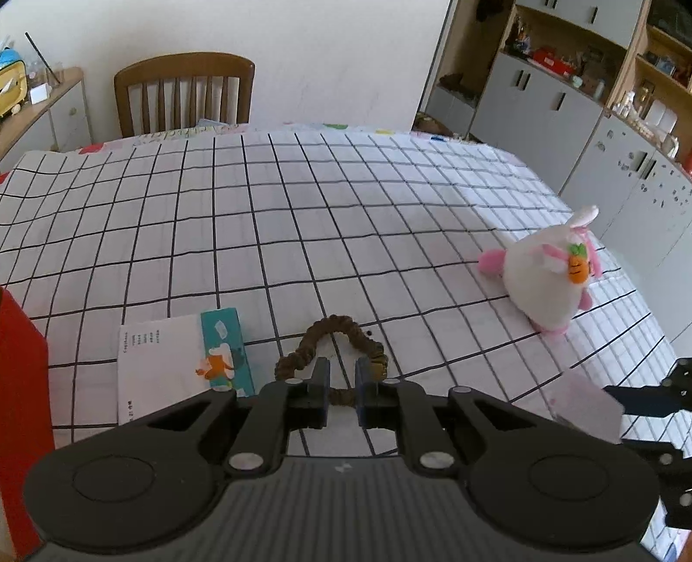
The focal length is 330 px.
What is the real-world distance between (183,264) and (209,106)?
2.767ft

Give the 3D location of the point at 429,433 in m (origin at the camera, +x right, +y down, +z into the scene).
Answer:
(0.020, 0.036, 0.070)

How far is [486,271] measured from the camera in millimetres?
301

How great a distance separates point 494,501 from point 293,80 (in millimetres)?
1200

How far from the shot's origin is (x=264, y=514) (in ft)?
0.14

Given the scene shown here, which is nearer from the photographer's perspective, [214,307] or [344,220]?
[214,307]

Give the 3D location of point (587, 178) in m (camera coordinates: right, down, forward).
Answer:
(1.506, -0.646, 1.537)

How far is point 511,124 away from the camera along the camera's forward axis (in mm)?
1977

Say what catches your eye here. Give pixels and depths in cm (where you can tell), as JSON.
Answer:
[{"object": "checked tablecloth", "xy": [302, 225], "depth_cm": 30.0}, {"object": "tissue pack", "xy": [184, 363], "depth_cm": 16.8}, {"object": "brown hair tie", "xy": [332, 359]}]

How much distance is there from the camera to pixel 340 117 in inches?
45.20

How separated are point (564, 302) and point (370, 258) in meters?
0.18

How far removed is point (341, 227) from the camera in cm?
31.0

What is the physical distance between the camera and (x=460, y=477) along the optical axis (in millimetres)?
52

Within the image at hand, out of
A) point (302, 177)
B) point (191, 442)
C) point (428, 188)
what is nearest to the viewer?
point (191, 442)

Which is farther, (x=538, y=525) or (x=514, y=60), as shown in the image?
(x=514, y=60)

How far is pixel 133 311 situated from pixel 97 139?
1.04 m

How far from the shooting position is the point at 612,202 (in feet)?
4.64

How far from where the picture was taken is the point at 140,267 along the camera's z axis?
232mm
